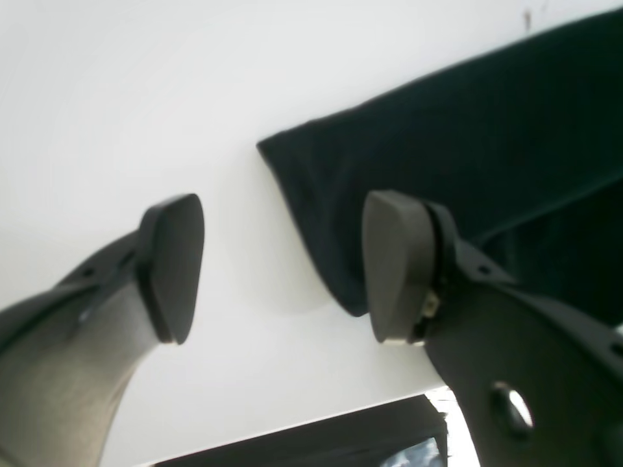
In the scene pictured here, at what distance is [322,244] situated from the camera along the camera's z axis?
182mm

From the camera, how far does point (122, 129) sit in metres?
0.165

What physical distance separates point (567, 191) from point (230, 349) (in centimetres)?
20.1

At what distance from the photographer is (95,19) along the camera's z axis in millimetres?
158

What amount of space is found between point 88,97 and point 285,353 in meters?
0.160

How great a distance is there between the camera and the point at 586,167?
7.77 inches

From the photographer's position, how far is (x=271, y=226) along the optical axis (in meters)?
0.179

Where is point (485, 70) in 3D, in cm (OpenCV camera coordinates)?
(8.8, -8.3, 18.5)

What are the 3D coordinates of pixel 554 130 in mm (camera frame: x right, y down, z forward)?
(129, -55, 194)

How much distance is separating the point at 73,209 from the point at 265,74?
0.114 m

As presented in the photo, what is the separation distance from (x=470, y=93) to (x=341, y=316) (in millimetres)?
134

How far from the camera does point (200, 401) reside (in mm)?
185

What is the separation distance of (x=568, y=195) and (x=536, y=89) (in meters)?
0.060

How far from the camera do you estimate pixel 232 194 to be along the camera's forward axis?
0.572 ft

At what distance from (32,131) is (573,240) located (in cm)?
29.3

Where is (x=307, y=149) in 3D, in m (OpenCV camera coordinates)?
(-0.002, -0.042, 0.176)

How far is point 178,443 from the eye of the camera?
188mm

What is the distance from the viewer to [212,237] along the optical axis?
0.174m
